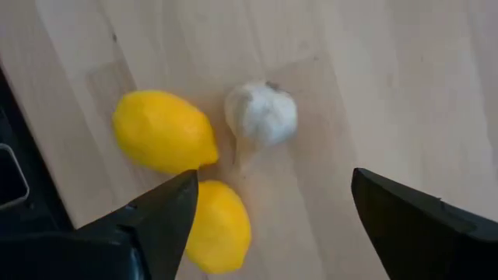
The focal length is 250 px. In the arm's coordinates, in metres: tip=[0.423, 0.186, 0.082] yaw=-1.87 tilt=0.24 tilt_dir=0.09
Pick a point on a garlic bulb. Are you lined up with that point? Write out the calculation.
Garlic bulb: pixel (260, 105)
Spot straight below the gripper: (273, 148)
Offset right in the picture ≈ -0.008 m
Offset up in the picture ≈ 0.033 m
Picture right, in the arm's axes = (cos(yaw), sin(yaw)) = (cos(-1.87), sin(-1.87)) = (-0.295, -0.956)
Picture up, in the arm's axes = (-sin(yaw), cos(yaw)) = (0.956, -0.295)
Move = offset right × picture right + offset up × picture up = -0.008 × (-0.295, -0.956) + 0.033 × (0.956, -0.295) = (0.034, -0.002) m
New position = tip + move = (0.423, 0.186) + (0.034, -0.002) = (0.457, 0.184) m
Distance to move = √(0.034² + (-0.002)²) = 0.034 m
Lined up (within 0.02 m)? 0.034 ≥ 0.02, so no
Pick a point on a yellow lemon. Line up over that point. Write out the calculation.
Yellow lemon: pixel (163, 129)
Spot straight below the gripper: (273, 148)
Offset right in the picture ≈ -0.064 m
Offset up in the picture ≈ 0.019 m
Picture right, in the arm's axes = (cos(yaw), sin(yaw)) = (cos(-1.87), sin(-1.87)) = (-0.295, -0.956)
Picture up, in the arm's axes = (-sin(yaw), cos(yaw)) = (0.956, -0.295)
Move = offset right × picture right + offset up × picture up = -0.064 × (-0.295, -0.956) + 0.019 × (0.956, -0.295) = (0.037, 0.056) m
New position = tip + move = (0.423, 0.186) + (0.037, 0.056) = (0.460, 0.242) m
Distance to move = √(0.037² + 0.056²) = 0.067 m
Lined up before the move (within 0.02 m)? 0.067 ≥ 0.02, so no
